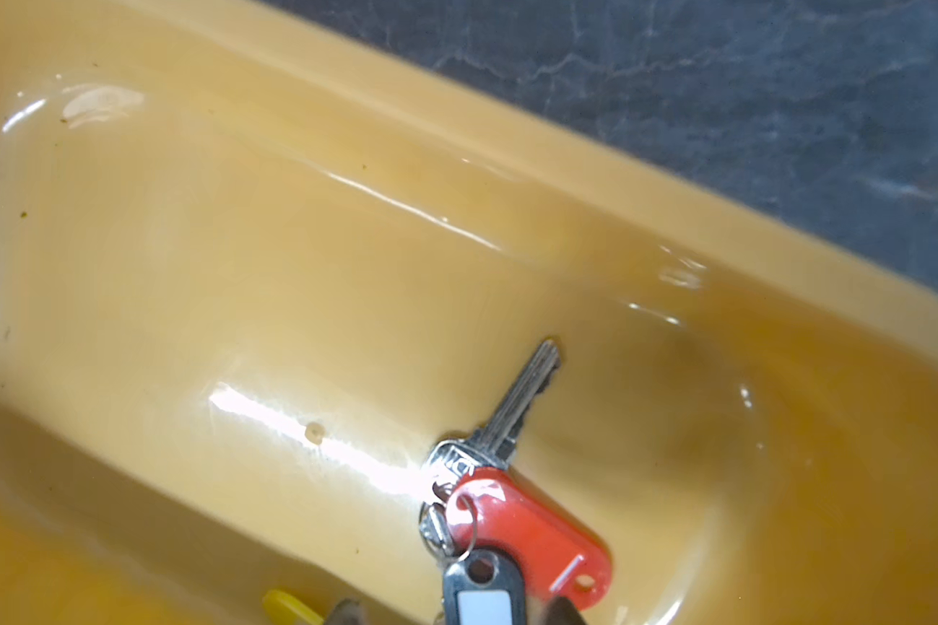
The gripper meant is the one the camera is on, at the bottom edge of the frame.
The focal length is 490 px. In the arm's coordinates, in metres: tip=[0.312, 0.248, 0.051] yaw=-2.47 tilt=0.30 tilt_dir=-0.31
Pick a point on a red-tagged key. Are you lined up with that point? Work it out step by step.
Red-tagged key: at (565, 564)
Where the gripper would land: (479, 508)
Error right in the picture ≈ 0.023 m
Error up in the picture ≈ -0.012 m
Picture right, in the arm's axes = (cos(yaw), sin(yaw)) = (cos(-2.47), sin(-2.47)) = (-0.783, -0.622)
Picture up, in the arm's axes = (-sin(yaw), cos(yaw)) = (0.622, -0.783)
Move = error right × picture right + error up × picture up = 0.023 × (-0.783, -0.622) + (-0.012) × (0.622, -0.783) = (-0.025, -0.005) m
New position = tip + move = (0.312, 0.248) + (-0.025, -0.005) = (0.287, 0.243) m
Length of the move = √((-0.025)² + (-0.005)²) = 0.025 m
Lined up (within 0.02 m)? 0.025 ≥ 0.02, so no
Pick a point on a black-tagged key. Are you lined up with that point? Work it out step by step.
Black-tagged key: at (484, 584)
Where the gripper would land: (479, 508)
Error right in the picture ≈ 0.001 m
Error up in the picture ≈ -0.019 m
Picture right, in the arm's axes = (cos(yaw), sin(yaw)) = (cos(-2.47), sin(-2.47)) = (-0.783, -0.622)
Picture up, in the arm's axes = (-sin(yaw), cos(yaw)) = (0.622, -0.783)
Move = error right × picture right + error up × picture up = 0.001 × (-0.783, -0.622) + (-0.019) × (0.622, -0.783) = (-0.013, 0.014) m
New position = tip + move = (0.312, 0.248) + (-0.013, 0.014) = (0.299, 0.262) m
Length of the move = √((-0.013)² + 0.014²) = 0.019 m
Lined up (within 0.02 m)? 0.019 < 0.02, so yes
